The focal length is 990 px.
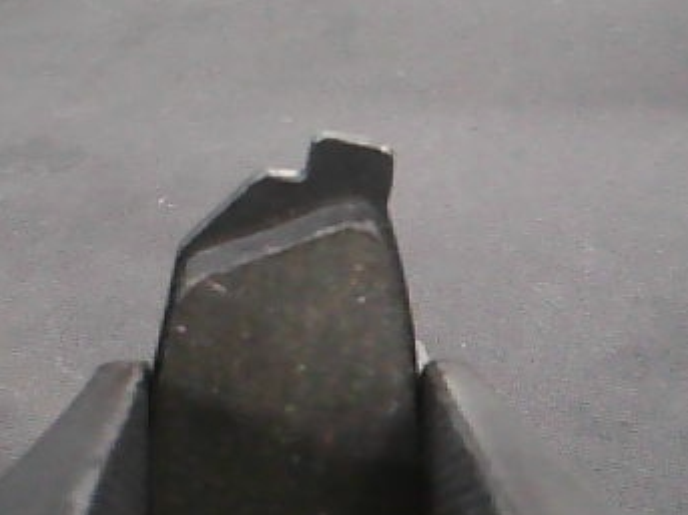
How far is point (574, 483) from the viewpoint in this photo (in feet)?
0.301

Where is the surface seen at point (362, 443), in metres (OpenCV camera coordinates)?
(0.002, 0.021, 0.115)

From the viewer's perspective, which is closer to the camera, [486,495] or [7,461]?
[486,495]

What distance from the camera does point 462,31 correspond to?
80.9 centimetres

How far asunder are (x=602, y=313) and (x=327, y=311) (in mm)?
437

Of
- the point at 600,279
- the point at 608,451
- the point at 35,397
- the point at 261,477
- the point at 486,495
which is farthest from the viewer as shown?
the point at 600,279

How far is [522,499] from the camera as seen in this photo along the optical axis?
0.287ft

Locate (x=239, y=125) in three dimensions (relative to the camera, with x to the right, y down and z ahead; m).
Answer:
(-0.077, -0.097, 0.721)

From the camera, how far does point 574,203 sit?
23.99 inches

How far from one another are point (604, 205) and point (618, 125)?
9.4 centimetres

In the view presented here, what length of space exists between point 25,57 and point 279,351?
806 millimetres

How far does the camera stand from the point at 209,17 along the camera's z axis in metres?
0.882

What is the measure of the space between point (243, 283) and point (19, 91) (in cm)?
74.1

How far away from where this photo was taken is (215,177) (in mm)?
668

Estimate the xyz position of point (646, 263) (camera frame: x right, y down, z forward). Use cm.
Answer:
(16.6, 0.3, 56.1)

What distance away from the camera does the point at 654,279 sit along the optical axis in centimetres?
55.0

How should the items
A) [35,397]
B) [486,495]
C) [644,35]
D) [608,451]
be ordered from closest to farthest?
1. [486,495]
2. [608,451]
3. [35,397]
4. [644,35]

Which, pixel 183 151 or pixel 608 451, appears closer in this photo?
pixel 608 451

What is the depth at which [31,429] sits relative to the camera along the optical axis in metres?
0.499

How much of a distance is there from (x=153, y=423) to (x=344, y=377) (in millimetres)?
23

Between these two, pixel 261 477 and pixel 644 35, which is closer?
pixel 261 477

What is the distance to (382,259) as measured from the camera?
121 millimetres

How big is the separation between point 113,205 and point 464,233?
233 millimetres
